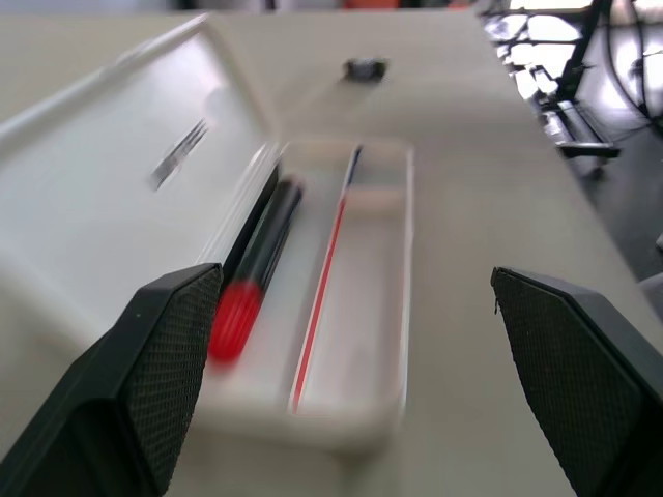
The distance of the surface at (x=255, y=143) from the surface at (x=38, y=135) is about 12.6 cm.
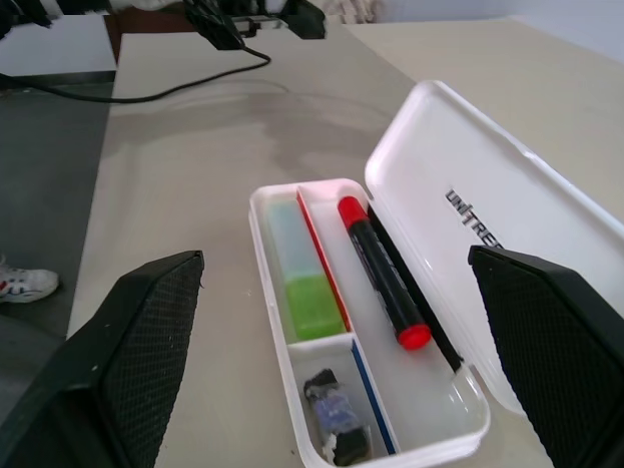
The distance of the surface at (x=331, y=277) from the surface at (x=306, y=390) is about 7.0 cm.
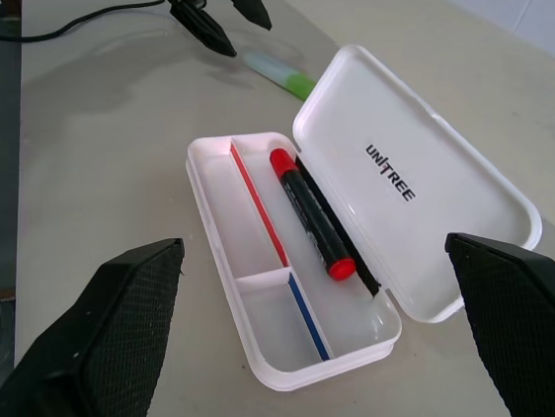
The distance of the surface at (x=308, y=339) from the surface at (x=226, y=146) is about 17.6 cm.
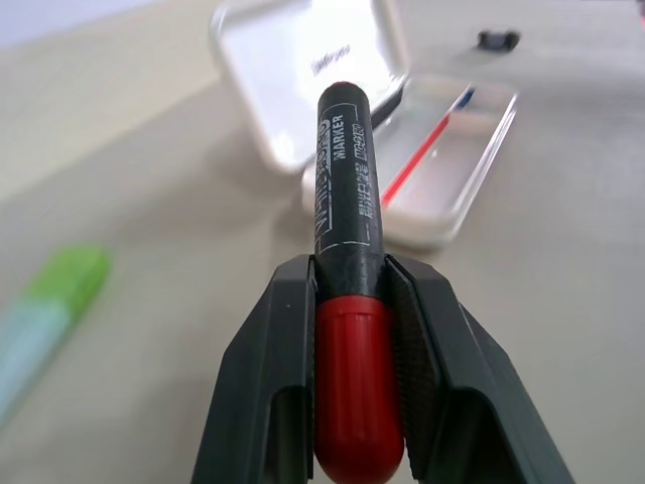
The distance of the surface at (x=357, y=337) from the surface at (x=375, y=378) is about 0.8 cm.
